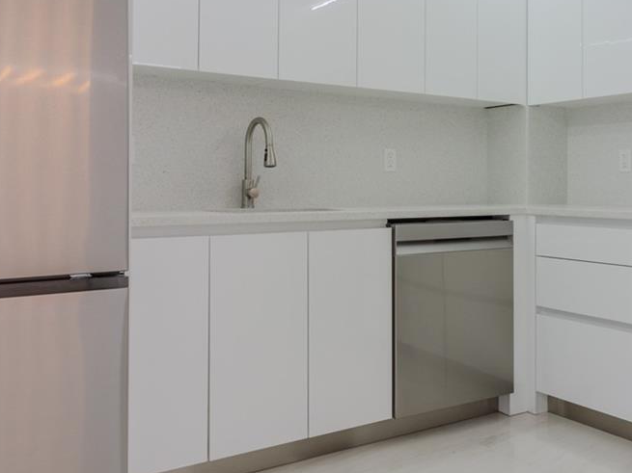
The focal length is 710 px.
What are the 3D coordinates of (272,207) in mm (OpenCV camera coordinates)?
(-168, -133, 3159)

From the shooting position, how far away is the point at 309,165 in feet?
10.7

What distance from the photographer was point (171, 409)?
2450mm

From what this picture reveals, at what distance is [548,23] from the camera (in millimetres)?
3342

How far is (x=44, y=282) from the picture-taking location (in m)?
2.06

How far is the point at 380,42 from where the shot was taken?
3.07m

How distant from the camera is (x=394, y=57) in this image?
122 inches

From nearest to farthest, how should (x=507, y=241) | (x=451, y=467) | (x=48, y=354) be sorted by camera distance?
(x=48, y=354)
(x=451, y=467)
(x=507, y=241)

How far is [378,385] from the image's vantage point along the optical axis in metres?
2.83

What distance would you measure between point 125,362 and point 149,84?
1.23m

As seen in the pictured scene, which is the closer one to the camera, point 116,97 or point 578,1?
point 116,97

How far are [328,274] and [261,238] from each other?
0.31 meters

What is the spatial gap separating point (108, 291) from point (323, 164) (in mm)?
1401

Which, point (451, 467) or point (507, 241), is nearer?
point (451, 467)

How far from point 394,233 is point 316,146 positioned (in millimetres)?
671

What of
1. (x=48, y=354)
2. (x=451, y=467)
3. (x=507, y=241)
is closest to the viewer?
(x=48, y=354)

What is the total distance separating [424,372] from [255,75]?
1372 millimetres

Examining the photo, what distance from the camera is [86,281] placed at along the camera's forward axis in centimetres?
211

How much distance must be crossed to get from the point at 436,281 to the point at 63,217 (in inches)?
58.1

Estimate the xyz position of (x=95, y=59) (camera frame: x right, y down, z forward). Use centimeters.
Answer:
(-59, -50, 206)

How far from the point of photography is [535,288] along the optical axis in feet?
10.3

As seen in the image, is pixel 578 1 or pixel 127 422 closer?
pixel 127 422

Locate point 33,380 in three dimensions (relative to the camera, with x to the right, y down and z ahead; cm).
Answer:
(-72, 37, 204)
